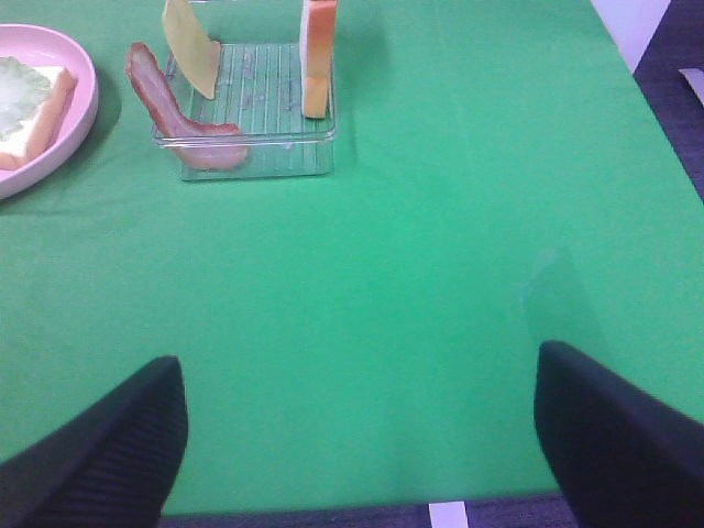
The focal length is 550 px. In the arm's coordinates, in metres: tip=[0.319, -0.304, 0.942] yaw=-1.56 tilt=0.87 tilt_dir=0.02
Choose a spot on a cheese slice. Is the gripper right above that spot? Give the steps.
Cheese slice: at (319, 15)
Where the gripper would land: (346, 486)
Error right in the image ≈ -0.019 m
Error up in the image ≈ 0.295 m
Image right, in the arm's axes = (cos(yaw), sin(yaw)) = (cos(-1.56), sin(-1.56)) = (0.011, -1.000)
Image up, in the arm's axes = (-sin(yaw), cos(yaw)) = (1.000, 0.011)
Move = error right · image right + error up · image up = -0.019 · (0.011, -1.000) + 0.295 · (1.000, 0.011) = (0.295, 0.022) m
Goal = tip + move = (0.319, -0.304) + (0.295, 0.022) = (0.614, -0.282) m
Length of the move = √(0.295² + 0.022²) = 0.296 m
Lined up (within 0.02 m)? 0.296 ≥ 0.02, so no
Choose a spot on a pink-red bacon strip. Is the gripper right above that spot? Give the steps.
Pink-red bacon strip: at (147, 79)
Where the gripper would land: (346, 486)
Error right in the image ≈ -0.139 m
Error up in the image ≈ 0.259 m
Image right, in the arm's axes = (cos(yaw), sin(yaw)) = (cos(-1.56), sin(-1.56)) = (0.011, -1.000)
Image up, in the arm's axes = (-sin(yaw), cos(yaw)) = (1.000, 0.011)
Move = error right · image right + error up · image up = -0.139 · (0.011, -1.000) + 0.259 · (1.000, 0.011) = (0.257, 0.142) m
Goal = tip + move = (0.319, -0.304) + (0.257, 0.142) = (0.576, -0.162) m
Length of the move = √(0.257² + 0.142²) = 0.294 m
Lined up (within 0.02 m)? 0.294 ≥ 0.02, so no
